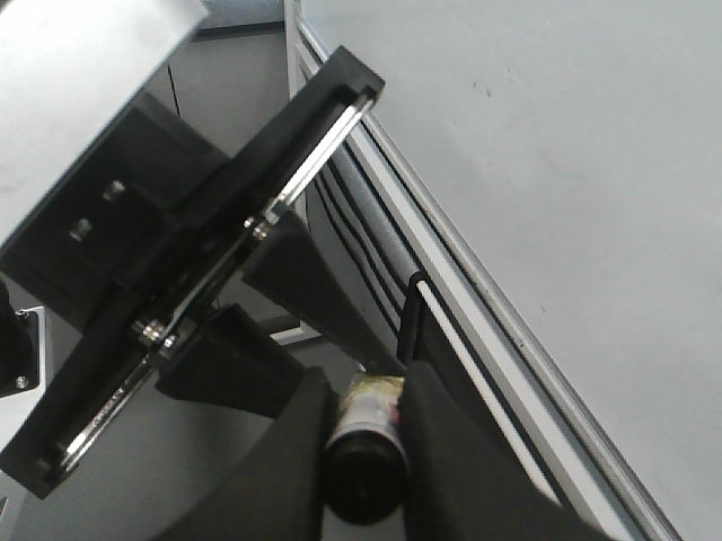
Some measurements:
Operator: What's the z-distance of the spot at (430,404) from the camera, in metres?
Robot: Approximately 0.093 m.
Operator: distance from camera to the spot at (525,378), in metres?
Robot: Approximately 0.397 m.
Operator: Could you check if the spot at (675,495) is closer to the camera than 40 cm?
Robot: Yes.
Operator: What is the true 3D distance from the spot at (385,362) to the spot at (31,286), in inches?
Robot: Approximately 4.1 in.
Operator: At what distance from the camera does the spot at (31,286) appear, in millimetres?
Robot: Approximately 159 mm.
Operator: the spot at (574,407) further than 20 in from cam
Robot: No.
